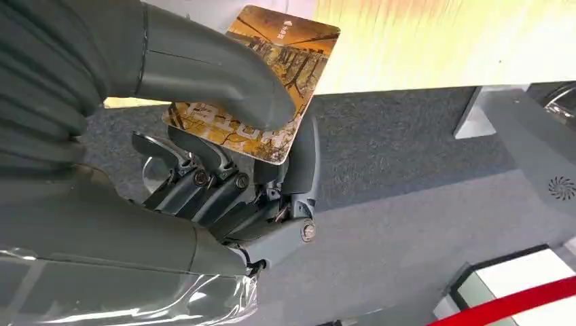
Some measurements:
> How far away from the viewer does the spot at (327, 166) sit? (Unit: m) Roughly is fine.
1.4 m.
